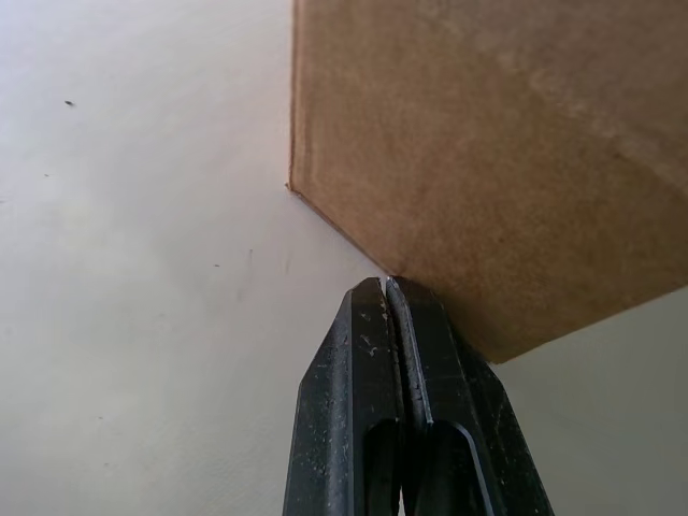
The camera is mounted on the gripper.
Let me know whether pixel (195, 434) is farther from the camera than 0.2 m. No
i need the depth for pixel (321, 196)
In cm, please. 10 cm
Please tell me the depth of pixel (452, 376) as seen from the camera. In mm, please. 63 mm
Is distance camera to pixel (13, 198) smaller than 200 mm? Yes
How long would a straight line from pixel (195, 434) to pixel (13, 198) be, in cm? 8 cm
